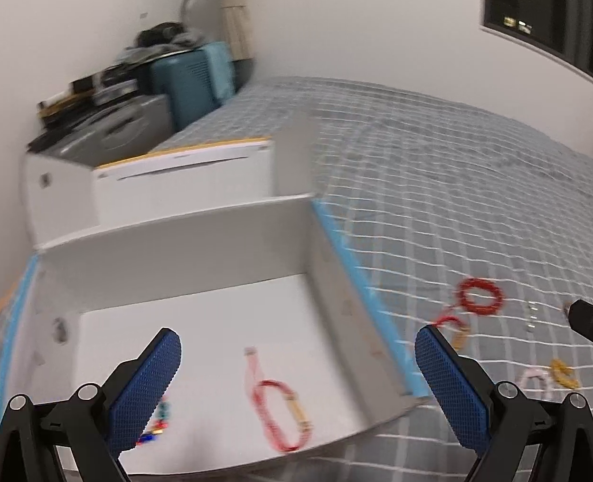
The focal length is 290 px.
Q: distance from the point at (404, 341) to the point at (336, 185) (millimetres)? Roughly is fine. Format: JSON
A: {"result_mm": 358}
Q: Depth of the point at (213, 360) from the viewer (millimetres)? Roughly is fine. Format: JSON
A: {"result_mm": 288}
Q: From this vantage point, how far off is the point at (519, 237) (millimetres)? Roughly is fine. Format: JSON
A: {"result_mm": 464}
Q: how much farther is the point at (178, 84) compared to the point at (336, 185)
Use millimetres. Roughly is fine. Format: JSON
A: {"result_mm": 243}
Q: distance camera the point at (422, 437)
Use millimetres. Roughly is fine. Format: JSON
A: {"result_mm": 217}
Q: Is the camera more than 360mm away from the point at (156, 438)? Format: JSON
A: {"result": false}
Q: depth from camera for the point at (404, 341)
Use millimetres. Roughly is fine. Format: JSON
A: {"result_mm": 303}
